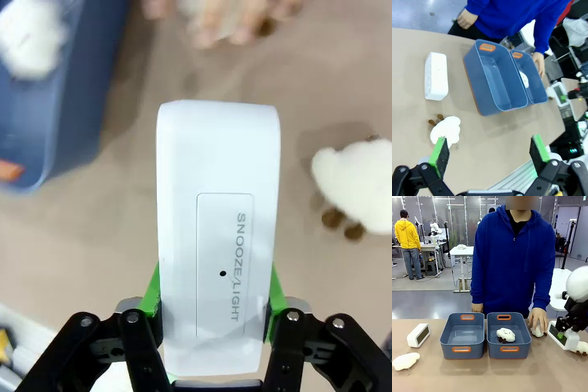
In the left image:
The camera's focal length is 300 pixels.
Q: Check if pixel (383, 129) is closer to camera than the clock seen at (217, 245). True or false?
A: false
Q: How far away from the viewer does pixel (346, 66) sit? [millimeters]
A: 232 millimeters
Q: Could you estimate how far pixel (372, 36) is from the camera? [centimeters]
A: 21.9 centimeters
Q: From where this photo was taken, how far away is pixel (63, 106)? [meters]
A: 0.187 meters
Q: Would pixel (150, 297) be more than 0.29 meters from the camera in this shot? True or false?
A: false
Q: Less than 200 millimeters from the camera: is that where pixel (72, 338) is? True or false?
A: true
